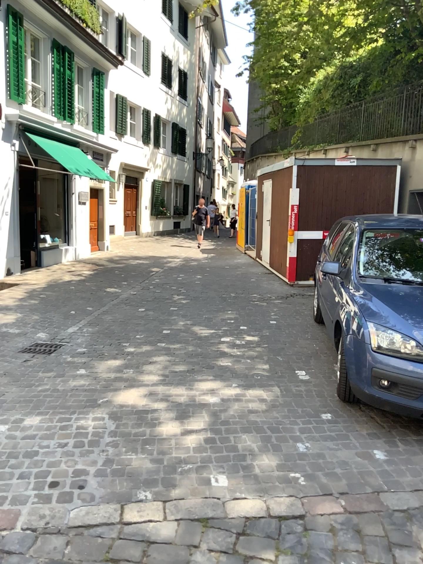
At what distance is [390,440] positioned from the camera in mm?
3141

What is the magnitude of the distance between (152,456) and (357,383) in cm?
149

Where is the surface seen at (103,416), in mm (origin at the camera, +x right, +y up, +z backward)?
(-790, -987, -3398)

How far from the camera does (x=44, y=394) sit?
379cm

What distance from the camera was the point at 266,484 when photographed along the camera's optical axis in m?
2.63

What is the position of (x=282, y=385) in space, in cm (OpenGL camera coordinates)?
(60, -91, -405)

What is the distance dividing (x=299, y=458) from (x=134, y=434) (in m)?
1.09

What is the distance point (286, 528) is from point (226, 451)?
73 centimetres

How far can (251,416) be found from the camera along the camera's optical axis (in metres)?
3.43

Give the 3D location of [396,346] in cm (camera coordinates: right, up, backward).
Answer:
(128, -45, -325)

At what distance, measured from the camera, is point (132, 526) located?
2260 mm

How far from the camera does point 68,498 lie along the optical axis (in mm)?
2463

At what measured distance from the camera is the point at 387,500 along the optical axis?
8.29ft

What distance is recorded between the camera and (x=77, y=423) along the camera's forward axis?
3.29m

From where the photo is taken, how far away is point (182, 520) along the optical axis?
232 cm
